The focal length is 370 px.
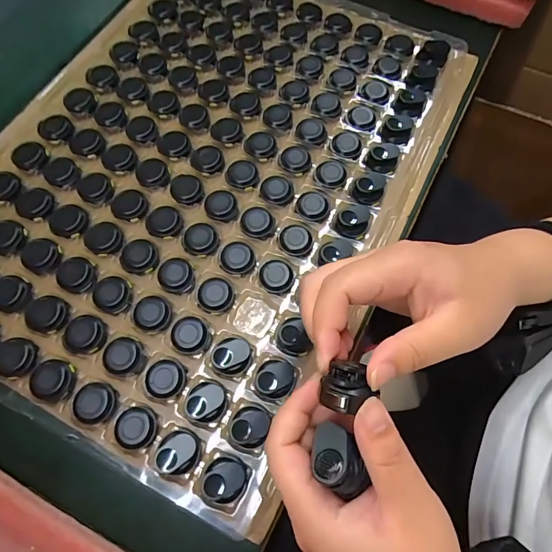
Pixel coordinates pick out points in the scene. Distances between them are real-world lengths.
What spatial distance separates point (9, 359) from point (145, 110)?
0.25 metres

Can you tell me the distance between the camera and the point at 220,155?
13.88 inches

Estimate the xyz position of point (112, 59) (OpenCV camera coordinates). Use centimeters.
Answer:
(-16.9, -22.4, 38.8)

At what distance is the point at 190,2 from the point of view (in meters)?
0.42

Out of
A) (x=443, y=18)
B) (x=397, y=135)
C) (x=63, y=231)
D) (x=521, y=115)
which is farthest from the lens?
(x=521, y=115)

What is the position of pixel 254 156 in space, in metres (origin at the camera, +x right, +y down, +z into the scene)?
(-0.021, -0.113, 0.353)

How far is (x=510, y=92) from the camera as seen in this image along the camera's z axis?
2.994 feet

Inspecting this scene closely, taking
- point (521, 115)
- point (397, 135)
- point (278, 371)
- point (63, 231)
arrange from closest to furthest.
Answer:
point (278, 371) → point (63, 231) → point (397, 135) → point (521, 115)

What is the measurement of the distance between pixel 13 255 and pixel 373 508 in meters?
0.32

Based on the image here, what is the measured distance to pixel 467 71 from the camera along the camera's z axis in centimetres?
40.8

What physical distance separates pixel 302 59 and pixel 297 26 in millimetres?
47

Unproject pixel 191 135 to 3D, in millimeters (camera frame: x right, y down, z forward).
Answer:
(-83, -137, 364)

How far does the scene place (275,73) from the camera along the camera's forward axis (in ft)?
1.30

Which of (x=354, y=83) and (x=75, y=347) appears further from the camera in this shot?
(x=354, y=83)

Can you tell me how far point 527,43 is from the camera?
0.79m

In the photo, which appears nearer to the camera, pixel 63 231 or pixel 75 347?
pixel 75 347

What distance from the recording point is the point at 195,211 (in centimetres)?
33.0

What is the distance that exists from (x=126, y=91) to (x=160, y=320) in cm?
24.1

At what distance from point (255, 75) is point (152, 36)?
4.82 inches

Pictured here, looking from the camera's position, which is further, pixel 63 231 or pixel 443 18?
pixel 443 18

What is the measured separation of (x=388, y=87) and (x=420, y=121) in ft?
0.18

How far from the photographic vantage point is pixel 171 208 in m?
0.33

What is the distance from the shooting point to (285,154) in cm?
35.7
